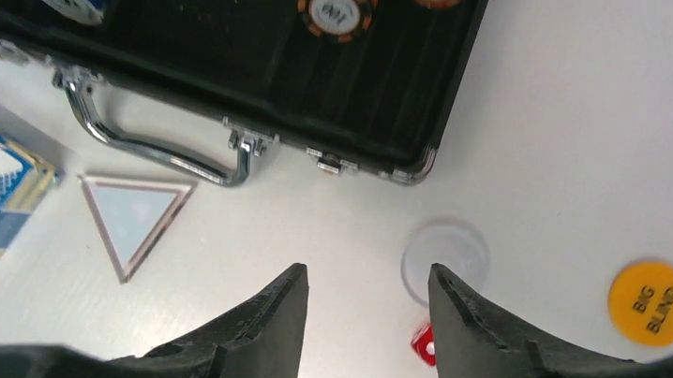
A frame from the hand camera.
lateral gap to the case handle - 6 inches to the left.
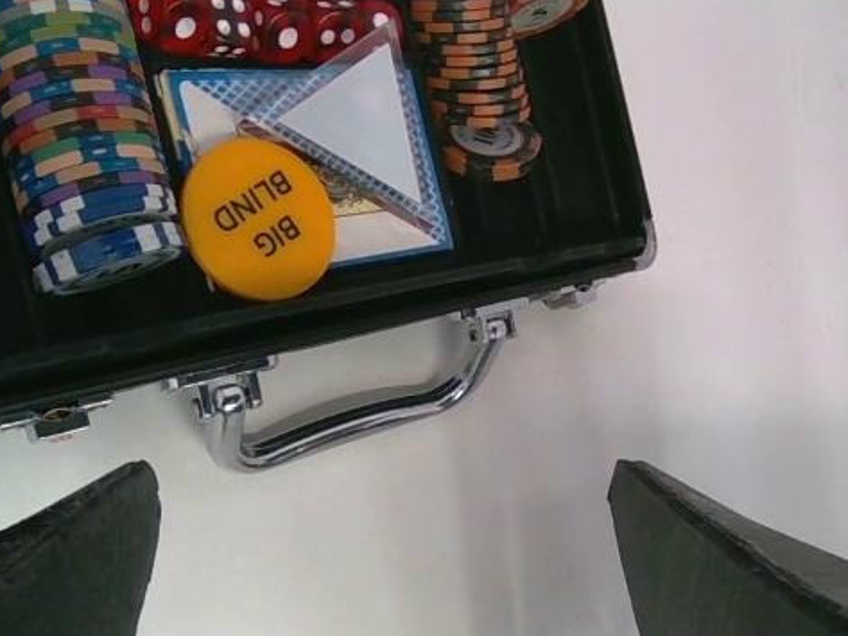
lateral gap to the chrome handle at column 228, row 389 - 2 inches to the left.
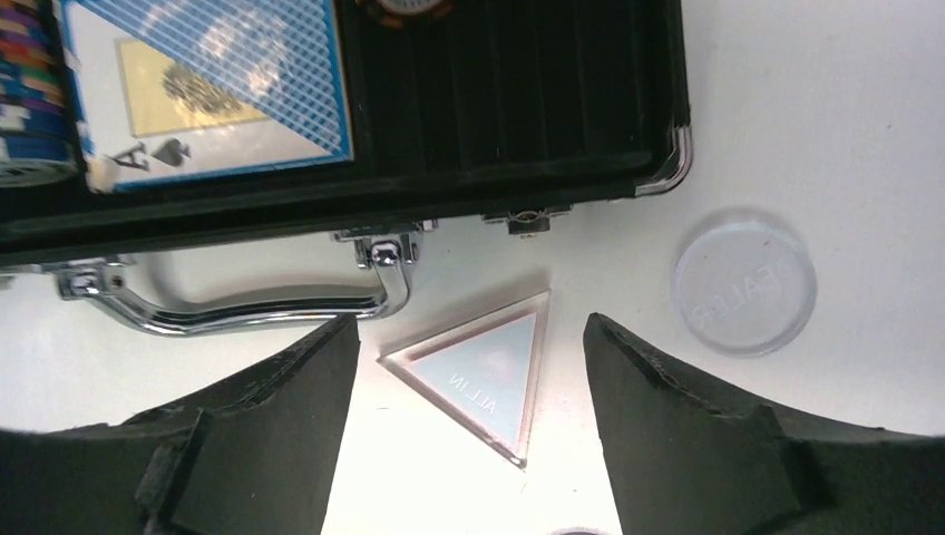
lateral gap to the silver handle at column 89, row 281 - 5 inches to the left.
